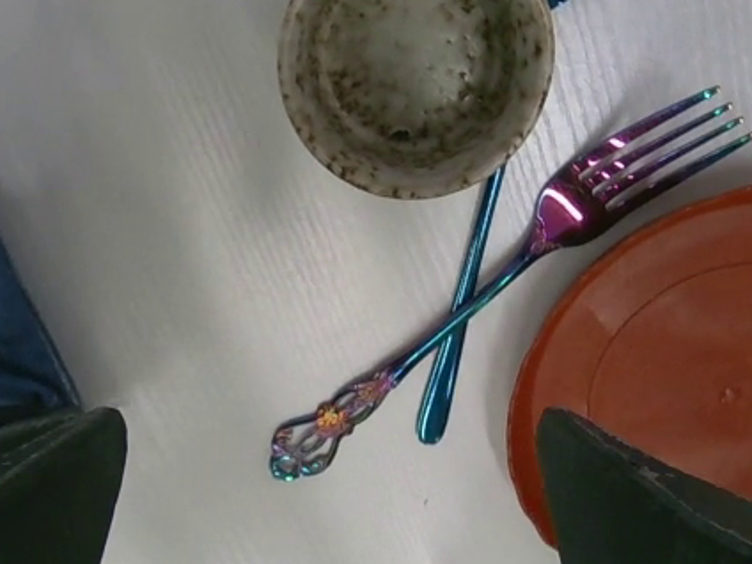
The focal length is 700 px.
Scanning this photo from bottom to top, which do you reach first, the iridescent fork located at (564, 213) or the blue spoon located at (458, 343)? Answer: the blue spoon
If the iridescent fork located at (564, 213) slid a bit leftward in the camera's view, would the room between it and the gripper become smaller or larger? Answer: smaller
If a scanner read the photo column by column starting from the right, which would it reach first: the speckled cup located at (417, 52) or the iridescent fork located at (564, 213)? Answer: the iridescent fork
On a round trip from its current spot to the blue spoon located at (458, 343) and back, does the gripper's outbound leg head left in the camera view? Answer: no
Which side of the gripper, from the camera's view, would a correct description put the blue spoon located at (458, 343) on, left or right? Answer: right
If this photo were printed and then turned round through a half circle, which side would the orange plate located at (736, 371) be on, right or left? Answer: left
